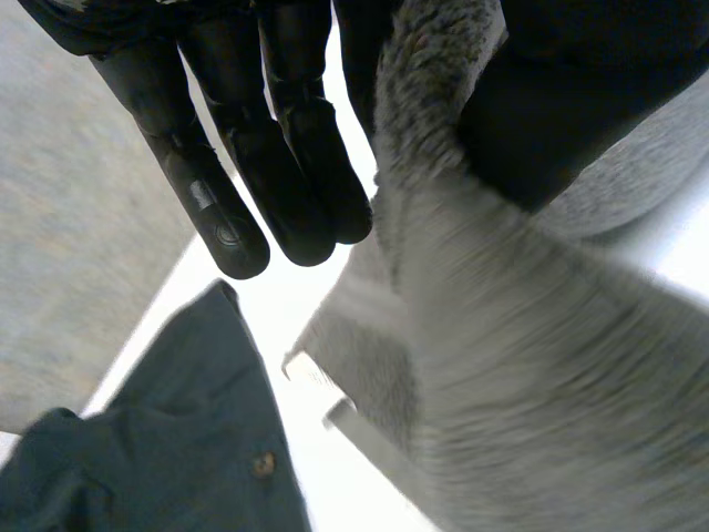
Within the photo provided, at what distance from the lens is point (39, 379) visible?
0.611m

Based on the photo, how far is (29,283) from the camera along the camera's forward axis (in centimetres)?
57.7

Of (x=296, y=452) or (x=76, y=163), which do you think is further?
(x=76, y=163)

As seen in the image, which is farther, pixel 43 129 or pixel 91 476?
pixel 43 129

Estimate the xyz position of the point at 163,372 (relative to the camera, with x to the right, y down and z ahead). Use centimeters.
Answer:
(-20.3, 10.9, 45.8)

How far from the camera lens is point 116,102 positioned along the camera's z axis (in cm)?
58.4

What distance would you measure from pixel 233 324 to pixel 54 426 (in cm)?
20.3

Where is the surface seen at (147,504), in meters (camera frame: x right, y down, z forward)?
(-0.175, 0.199, 0.364)

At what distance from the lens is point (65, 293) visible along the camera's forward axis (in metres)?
0.604

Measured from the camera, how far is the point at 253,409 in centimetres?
34.3

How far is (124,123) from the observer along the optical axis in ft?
1.954

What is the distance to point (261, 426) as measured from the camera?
32.7 cm

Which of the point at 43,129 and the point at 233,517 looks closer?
the point at 233,517

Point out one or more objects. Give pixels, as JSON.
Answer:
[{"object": "towel", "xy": [521, 367]}]

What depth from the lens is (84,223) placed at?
59.7cm

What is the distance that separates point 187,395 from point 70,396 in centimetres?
36.1

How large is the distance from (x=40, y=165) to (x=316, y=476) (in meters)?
0.538

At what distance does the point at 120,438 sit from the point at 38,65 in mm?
457
